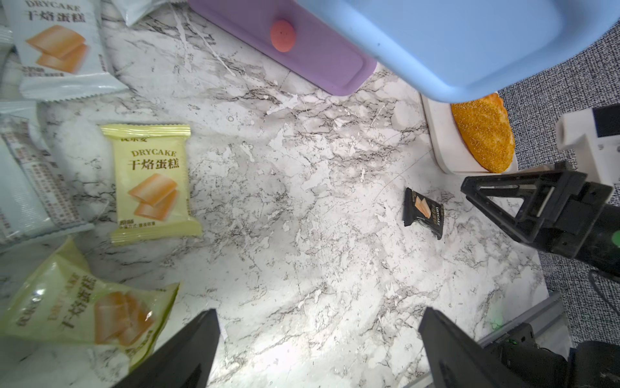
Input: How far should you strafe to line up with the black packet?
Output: Right by 14.9 cm
